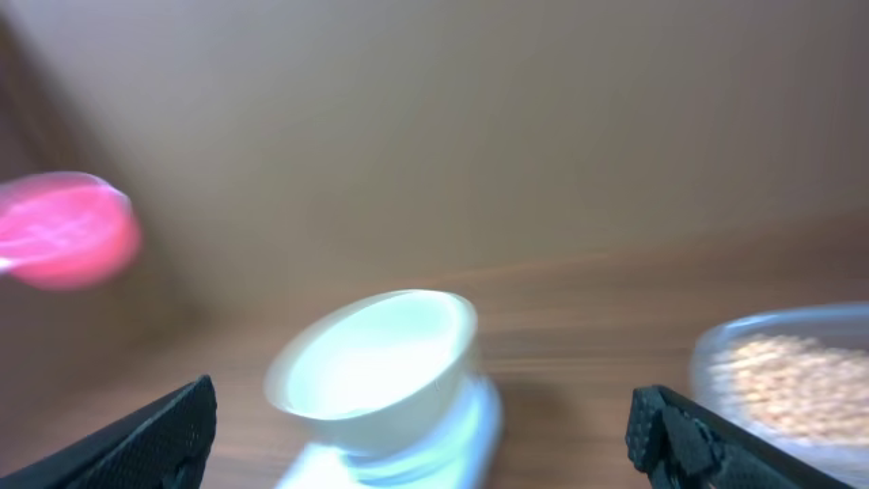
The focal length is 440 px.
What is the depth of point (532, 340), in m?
0.471
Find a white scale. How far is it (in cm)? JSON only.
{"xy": [444, 462], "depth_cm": 32.6}
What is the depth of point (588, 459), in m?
0.315
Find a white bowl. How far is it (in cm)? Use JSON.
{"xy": [372, 368], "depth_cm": 44.1}
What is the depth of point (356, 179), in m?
0.711
